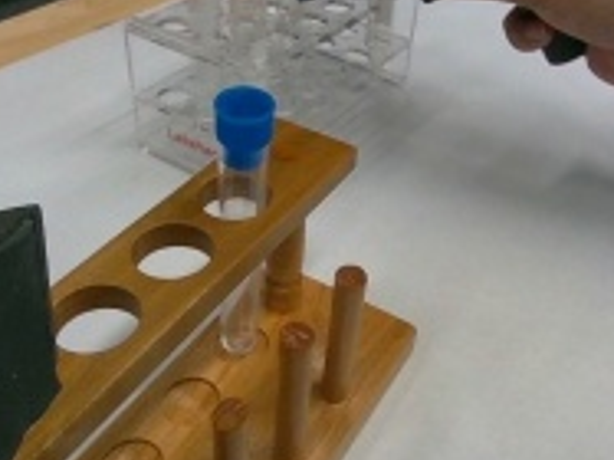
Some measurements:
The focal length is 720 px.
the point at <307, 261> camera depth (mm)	324
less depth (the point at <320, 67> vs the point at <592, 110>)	point at <320, 67>
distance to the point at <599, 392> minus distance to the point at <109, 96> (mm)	-151
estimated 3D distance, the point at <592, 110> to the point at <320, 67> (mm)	180
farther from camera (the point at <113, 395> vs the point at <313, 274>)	point at <313, 274>
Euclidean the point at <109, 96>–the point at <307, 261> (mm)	180
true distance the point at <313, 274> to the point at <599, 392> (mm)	125
